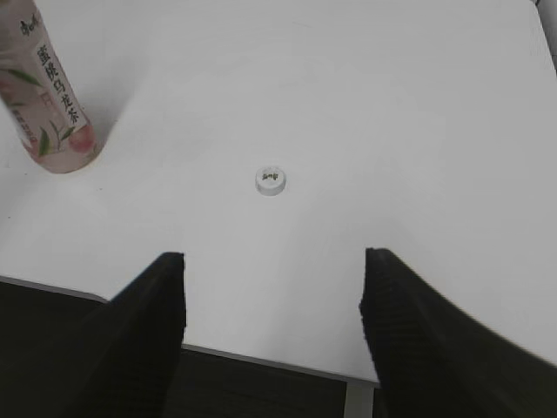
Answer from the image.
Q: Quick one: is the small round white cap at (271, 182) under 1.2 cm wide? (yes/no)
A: No.
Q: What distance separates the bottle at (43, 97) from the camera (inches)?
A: Maybe 14.5 in.
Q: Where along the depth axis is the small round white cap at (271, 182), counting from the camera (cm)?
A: About 41.8 cm.
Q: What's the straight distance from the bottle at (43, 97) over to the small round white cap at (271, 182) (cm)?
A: They're about 21.2 cm apart.
